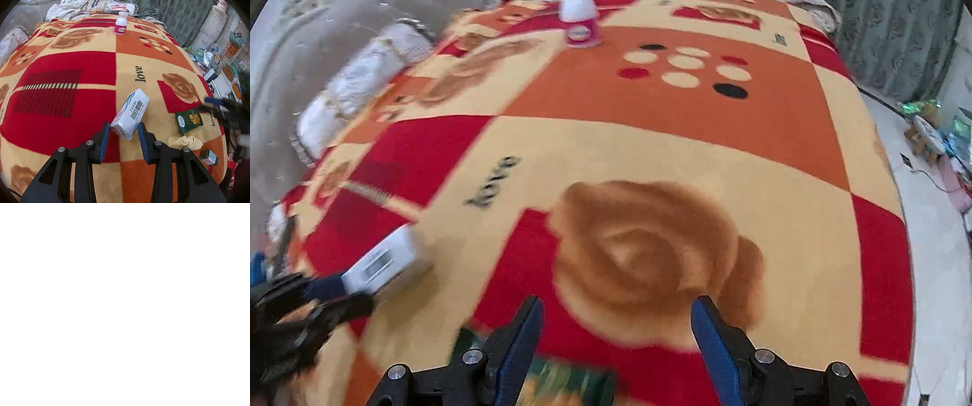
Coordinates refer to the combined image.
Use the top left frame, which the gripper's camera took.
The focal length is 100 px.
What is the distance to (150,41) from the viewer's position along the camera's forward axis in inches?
13.95

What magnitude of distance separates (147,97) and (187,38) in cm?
253.8

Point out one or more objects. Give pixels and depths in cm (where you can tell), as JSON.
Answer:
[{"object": "small green box", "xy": [208, 157]}, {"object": "crumpled yellow tissue", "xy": [184, 140], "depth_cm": 13.6}, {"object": "patterned blanket", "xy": [62, 93], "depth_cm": 15.2}, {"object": "barcode", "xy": [136, 110], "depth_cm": 12.0}]

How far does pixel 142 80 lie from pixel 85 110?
0.443ft

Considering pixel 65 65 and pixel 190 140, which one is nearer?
pixel 190 140

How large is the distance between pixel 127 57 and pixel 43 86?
22.0 centimetres

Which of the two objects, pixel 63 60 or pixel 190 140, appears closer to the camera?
pixel 190 140

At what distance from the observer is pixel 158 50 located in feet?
1.044

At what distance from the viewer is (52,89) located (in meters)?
0.151

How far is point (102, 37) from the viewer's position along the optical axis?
286 millimetres

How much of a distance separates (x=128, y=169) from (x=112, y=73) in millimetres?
185

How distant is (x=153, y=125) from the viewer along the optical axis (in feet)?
0.524

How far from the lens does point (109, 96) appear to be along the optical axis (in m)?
0.170

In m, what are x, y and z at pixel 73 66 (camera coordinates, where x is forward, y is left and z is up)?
(0.191, 0.115, 0.083)

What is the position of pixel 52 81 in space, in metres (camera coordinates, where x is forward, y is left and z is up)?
(0.159, 0.150, 0.043)

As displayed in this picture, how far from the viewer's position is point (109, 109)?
0.158 meters

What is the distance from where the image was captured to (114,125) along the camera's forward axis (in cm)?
10.7

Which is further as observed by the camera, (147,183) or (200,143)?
(200,143)
